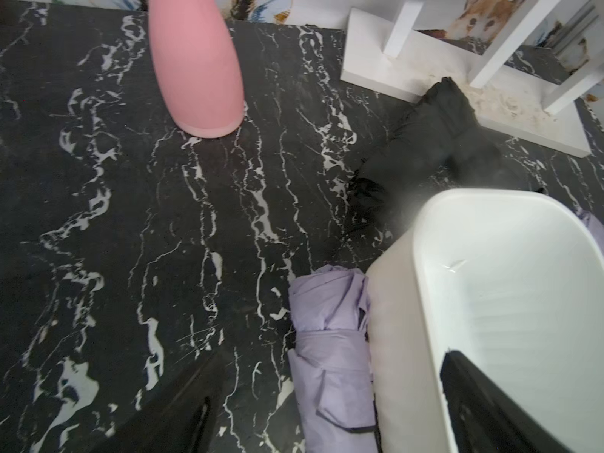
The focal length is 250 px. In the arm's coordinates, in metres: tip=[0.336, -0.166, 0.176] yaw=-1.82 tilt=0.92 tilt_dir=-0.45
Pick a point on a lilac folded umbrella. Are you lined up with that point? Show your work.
Lilac folded umbrella: pixel (333, 353)
Spot straight below the gripper: (298, 353)
Gap right in the picture ≈ 0.025 m
Gap up in the picture ≈ 0.000 m
Picture right, in the arm's axes = (cos(yaw), sin(yaw)) = (cos(-1.82), sin(-1.82)) = (-0.247, -0.969)
Picture up, in the arm's axes = (-sin(yaw), cos(yaw)) = (0.969, -0.247)
Move = gap right × picture right + gap up × picture up = 0.025 × (-0.247, -0.969) + 0.000 × (0.969, -0.247) = (-0.006, -0.024) m
Goal = tip + move = (0.336, -0.166) + (-0.006, -0.024) = (0.330, -0.190) m
Distance to move = √((-0.006)² + (-0.024)²) = 0.025 m
Lined up (within 0.02 m)? 0.025 ≥ 0.02, so no
